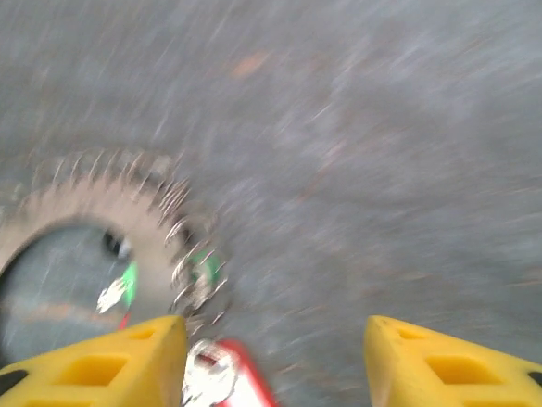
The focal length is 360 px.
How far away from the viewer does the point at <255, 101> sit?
roughly 21.9cm
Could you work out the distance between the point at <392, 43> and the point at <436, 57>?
roughly 2.8cm
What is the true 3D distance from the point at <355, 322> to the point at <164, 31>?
roughly 23.2cm
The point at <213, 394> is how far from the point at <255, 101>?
roughly 15.8cm
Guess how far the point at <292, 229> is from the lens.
roughly 18.3cm
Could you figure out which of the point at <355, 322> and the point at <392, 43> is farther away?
the point at <392, 43>
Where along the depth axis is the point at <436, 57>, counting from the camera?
roughly 20.7cm
